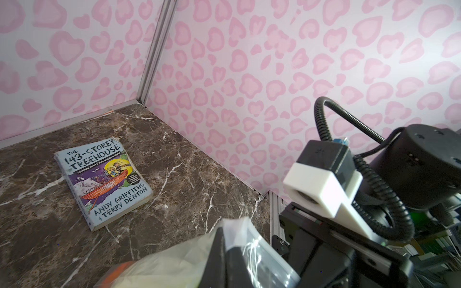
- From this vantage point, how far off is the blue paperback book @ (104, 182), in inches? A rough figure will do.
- It's roughly 15 inches from the lens.
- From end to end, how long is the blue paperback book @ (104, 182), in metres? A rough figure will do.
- Around 0.20 metres, longest side.
